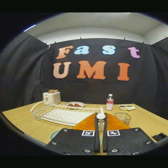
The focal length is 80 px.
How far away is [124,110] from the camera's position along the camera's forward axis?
0.59 meters

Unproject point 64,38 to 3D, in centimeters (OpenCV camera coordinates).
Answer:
(-37.2, -84.5, 102.8)

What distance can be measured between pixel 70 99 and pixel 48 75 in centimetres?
50.8

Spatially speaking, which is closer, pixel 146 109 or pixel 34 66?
pixel 146 109

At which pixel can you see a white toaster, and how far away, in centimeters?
(51, 97), 68.4 centimeters

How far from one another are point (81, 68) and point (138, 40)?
105.6cm

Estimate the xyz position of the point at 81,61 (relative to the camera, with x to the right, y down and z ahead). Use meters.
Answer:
(-0.039, -0.323, 0.923)

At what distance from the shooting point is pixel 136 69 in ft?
2.55

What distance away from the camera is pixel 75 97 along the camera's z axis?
922mm

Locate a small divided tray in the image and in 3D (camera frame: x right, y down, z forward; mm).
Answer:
(127, 107), at (430, 267, 645)

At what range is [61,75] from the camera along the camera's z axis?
97.2 centimetres

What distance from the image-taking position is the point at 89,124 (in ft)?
0.29

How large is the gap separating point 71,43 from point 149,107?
4.956 ft

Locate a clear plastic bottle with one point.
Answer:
[110, 102]

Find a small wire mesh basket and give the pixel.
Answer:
[123, 117]

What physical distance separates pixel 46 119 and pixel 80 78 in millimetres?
656

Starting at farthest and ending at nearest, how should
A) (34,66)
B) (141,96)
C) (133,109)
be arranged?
(34,66) > (141,96) > (133,109)

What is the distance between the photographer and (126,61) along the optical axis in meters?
0.81

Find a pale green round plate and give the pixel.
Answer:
(54, 134)

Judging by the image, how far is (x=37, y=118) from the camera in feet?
1.29

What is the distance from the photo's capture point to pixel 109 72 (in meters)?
0.85

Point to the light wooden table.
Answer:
(22, 120)

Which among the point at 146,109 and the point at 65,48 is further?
the point at 65,48
